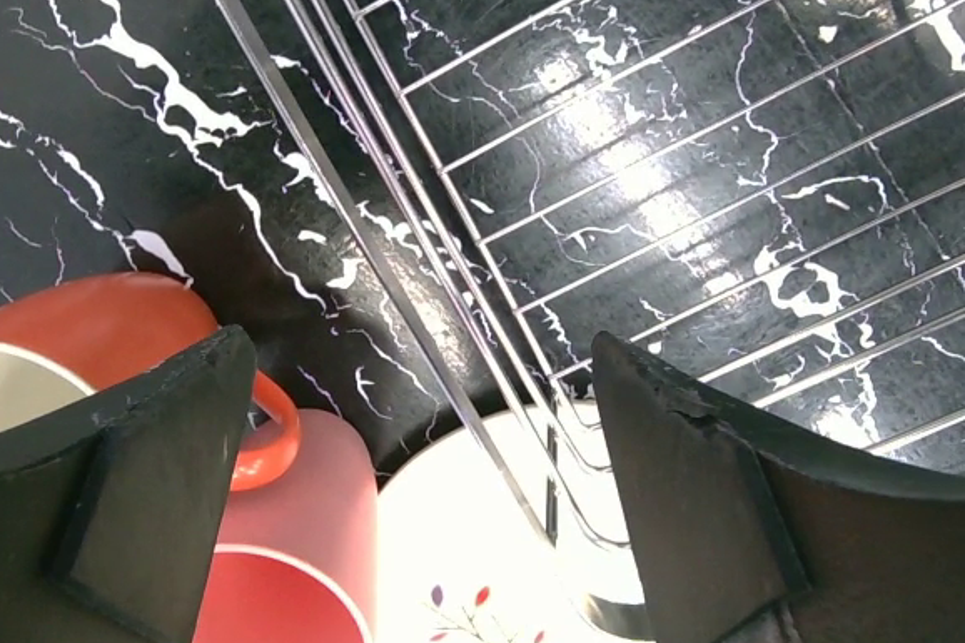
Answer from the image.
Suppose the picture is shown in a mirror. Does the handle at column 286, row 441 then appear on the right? yes
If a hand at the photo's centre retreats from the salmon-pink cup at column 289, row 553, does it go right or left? right
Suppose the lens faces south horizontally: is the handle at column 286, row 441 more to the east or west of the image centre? east
